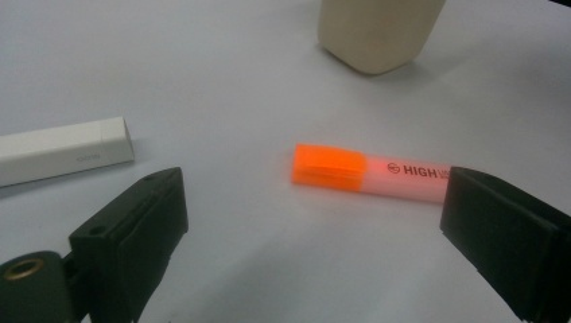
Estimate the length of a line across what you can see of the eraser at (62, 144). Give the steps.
Physical size: about 2.4 cm
Endpoints: (59, 128), (67, 173)
Apparent size = sqrt((67 - 59)^2 + (173 - 128)^2) = 46 px
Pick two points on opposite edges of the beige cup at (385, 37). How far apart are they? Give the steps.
Physical size: about 9.3 cm
Endpoints: (319, 37), (427, 37)
Apparent size = 427 - 319 = 108 px
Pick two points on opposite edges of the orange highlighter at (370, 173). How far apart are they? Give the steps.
Physical size: about 2.0 cm
Endpoints: (368, 192), (373, 157)
Apparent size = sqrt((373 - 368)^2 + (192 - 157)^2) = 35 px
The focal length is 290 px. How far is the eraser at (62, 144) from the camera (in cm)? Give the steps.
Distance from the camera = focal length * physical size / apparent size = 290 * 2.4 / 46 = 15.1 cm
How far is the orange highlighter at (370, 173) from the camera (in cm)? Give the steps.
Distance from the camera = focal length * physical size / apparent size = 290 * 2.0 / 35 = 16.6 cm
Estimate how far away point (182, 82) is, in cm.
22.4
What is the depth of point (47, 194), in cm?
15.0
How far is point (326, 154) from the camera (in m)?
0.17
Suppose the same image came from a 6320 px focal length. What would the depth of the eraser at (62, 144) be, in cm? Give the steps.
Distance from the camera = focal length * physical size / apparent size = 6320 * 2.4 / 46 = 329.7 cm
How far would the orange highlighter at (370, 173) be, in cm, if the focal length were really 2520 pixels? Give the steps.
Distance from the camera = focal length * physical size / apparent size = 2520 * 2.0 / 35 = 144.0 cm
